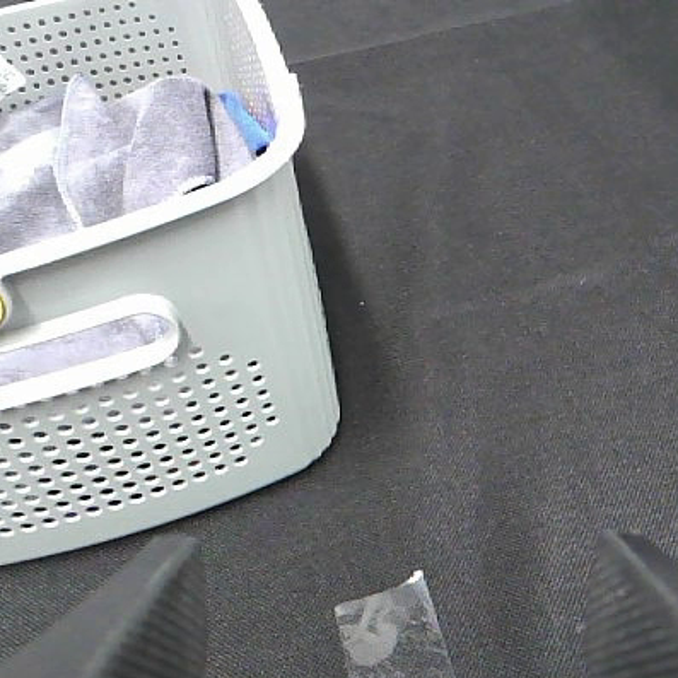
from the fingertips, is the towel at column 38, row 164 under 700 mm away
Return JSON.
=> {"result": true}
